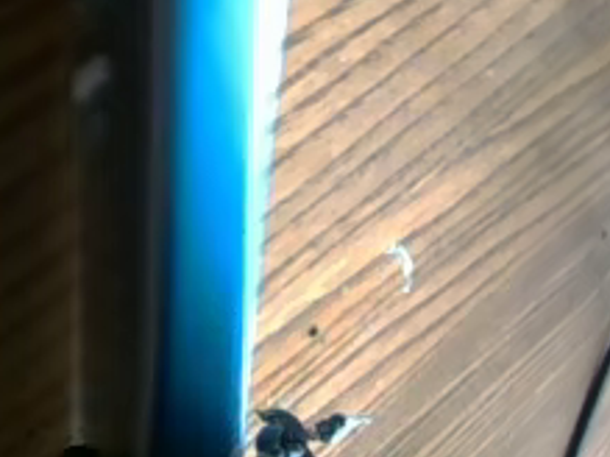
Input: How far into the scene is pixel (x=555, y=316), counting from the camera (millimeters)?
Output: About 304 mm.
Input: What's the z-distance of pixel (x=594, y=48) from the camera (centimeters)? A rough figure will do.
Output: About 26 cm.
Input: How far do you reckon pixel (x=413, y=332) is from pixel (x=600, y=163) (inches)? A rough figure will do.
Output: About 4 in.
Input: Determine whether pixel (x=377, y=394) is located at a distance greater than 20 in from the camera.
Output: No.
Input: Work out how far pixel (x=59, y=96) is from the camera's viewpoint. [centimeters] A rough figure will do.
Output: About 13 cm.
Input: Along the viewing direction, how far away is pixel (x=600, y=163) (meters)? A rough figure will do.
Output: About 0.29 m.
